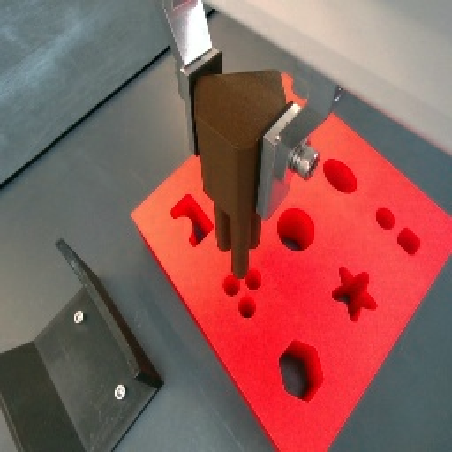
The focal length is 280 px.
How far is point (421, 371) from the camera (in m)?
0.256
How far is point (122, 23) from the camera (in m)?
0.398
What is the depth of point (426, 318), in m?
0.273
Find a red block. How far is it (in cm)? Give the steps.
Position in the image: (368, 246)
Edge pixels: (206, 337), (424, 195)
Size in the image = sqrt((424 - 206)^2 + (337 - 195)^2) = 260 px
Actual size ≈ 23.3 cm
Depth = focal length * actual size / size in the image = 280 * 23.3 / 260 = 25.1 cm
